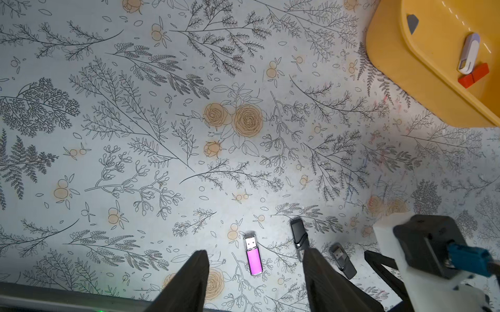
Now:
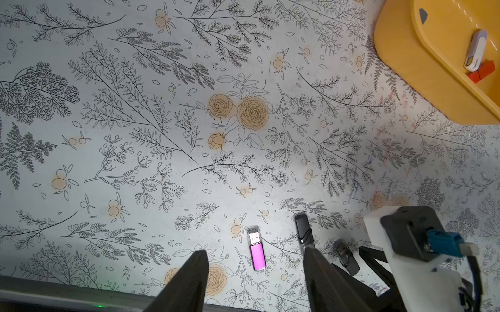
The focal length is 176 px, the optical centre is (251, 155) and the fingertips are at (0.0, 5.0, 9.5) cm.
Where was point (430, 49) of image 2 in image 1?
[418, 56]
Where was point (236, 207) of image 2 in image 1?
[233, 213]
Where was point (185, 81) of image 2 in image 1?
[180, 92]
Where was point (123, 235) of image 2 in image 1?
[122, 242]
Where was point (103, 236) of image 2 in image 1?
[103, 243]
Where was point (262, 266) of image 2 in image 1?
[259, 270]
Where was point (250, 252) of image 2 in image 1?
[247, 256]
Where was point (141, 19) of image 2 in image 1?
[138, 33]
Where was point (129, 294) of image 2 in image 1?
[128, 299]
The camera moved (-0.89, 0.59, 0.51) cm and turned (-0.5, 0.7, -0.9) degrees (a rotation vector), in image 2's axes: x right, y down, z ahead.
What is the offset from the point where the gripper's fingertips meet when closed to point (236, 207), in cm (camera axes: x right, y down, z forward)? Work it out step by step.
In image 1: (233, 213)
Lens distortion: small
With the camera's turn undone = (233, 213) rotated by (0.5, -0.7, 0.9) degrees = (230, 211)
Disparity in x = 230 - 236 = -6 px, too small to triangulate
Depth ≈ 21.8 cm
Right of the camera ≈ -1.8 cm
Down from the camera ≈ 6.0 cm
Offset = (right, down, depth) - fingertips = (-1.8, 6.0, 21.8) - (0.0, 5.0, 9.5) = (-1.8, 1.0, 12.3) cm
Between the fingers? no
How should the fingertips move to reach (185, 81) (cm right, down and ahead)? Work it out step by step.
In image 1: (180, 92)
Lens distortion: small
With the camera's turn undone = (180, 92) rotated by (0.5, -0.7, 0.9) degrees = (178, 89)
Disparity in y = 89 - 81 = 8 px, too small to triangulate
Depth ≈ 19.7 cm
Right of the camera ≈ -7.5 cm
Down from the camera ≈ -7.8 cm
Offset = (right, down, depth) - fingertips = (-7.5, -7.8, 19.7) - (0.0, 5.0, 9.5) = (-7.5, -12.8, 10.2) cm
Between the fingers? no
